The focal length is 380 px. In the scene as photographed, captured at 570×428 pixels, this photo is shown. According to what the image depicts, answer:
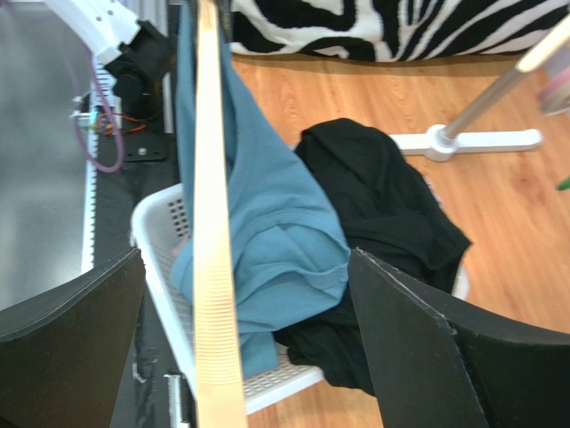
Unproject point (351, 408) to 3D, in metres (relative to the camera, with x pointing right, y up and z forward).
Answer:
(0.084, -0.248, 0.498)

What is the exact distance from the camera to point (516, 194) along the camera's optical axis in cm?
68.1

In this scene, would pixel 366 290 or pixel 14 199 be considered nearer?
pixel 366 290

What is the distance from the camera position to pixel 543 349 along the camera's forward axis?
5.3 centimetres

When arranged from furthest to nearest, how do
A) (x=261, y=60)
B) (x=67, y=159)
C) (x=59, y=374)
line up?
1. (x=261, y=60)
2. (x=67, y=159)
3. (x=59, y=374)

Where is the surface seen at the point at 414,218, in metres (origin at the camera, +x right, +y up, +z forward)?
(0.141, -0.005, 0.437)

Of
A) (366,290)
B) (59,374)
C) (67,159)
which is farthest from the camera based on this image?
(67,159)

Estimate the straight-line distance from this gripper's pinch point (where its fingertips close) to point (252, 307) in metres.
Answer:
0.269

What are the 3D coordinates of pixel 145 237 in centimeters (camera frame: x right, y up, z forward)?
(-16.3, -2.7, 43.1)

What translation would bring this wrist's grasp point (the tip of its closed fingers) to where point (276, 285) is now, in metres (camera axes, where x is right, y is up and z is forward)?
(0.005, -0.058, 0.254)

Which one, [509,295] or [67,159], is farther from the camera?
[509,295]

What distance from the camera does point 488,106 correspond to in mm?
561

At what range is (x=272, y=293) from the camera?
1.318 feet

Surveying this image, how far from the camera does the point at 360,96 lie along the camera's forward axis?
0.705 m

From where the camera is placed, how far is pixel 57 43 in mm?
632

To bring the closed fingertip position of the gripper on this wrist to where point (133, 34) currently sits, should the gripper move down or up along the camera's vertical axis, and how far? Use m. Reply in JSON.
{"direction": "up", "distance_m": 0.244}

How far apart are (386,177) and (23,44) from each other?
0.643 meters

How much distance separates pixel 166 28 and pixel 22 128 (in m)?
0.313

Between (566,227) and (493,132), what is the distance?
19.8cm

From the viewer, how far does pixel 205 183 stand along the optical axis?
18.2 centimetres

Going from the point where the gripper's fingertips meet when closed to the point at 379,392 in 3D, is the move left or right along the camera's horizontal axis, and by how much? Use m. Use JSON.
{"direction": "right", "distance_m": 0.043}

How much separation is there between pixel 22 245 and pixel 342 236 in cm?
42.8

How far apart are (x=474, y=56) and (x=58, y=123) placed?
78.9 cm

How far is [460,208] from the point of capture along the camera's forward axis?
0.649 m

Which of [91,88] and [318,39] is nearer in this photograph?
[91,88]

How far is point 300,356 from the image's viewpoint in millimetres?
428

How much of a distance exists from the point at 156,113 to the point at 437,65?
21.56 inches
